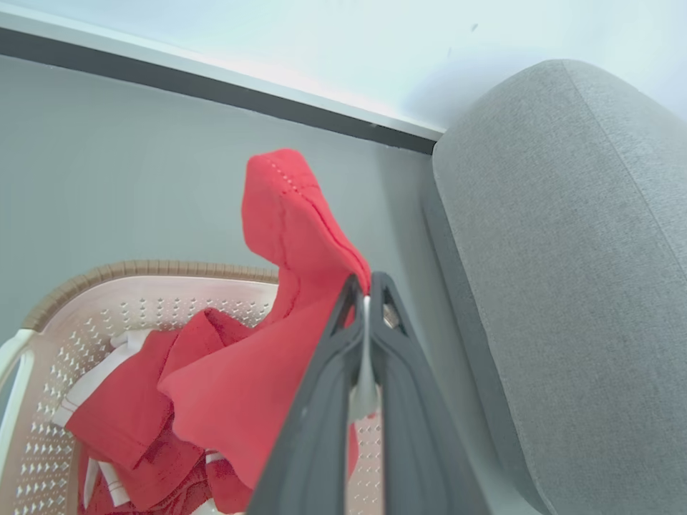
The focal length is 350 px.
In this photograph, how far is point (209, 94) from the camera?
0.52m

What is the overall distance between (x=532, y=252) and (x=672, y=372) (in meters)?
0.17

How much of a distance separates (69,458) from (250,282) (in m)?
0.20

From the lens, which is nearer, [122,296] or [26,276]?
[122,296]

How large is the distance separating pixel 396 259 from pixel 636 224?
323 millimetres

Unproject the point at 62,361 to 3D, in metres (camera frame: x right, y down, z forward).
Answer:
(-0.209, 0.078, 0.258)

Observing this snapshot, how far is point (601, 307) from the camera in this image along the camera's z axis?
31.5 centimetres

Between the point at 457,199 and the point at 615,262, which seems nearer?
the point at 615,262

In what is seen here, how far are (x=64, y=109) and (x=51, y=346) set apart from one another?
343 mm

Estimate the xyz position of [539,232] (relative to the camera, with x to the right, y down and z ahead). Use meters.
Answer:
(0.220, -0.028, 0.375)

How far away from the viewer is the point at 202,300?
30.8cm

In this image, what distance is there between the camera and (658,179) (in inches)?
12.62

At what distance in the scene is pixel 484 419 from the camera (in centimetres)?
47.2

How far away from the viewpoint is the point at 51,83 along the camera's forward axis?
0.44 meters

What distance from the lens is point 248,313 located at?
337 mm

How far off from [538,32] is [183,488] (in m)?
0.72

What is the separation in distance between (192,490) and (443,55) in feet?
2.05

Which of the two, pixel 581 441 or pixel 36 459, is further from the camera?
pixel 581 441

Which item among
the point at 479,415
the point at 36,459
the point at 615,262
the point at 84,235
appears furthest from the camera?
the point at 479,415

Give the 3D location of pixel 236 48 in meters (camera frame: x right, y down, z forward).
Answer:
(-0.141, -0.279, 0.474)

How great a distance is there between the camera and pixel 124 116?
1.531 feet

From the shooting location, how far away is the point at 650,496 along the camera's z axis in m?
0.27

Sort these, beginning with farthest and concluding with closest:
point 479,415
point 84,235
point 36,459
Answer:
point 479,415 > point 84,235 > point 36,459
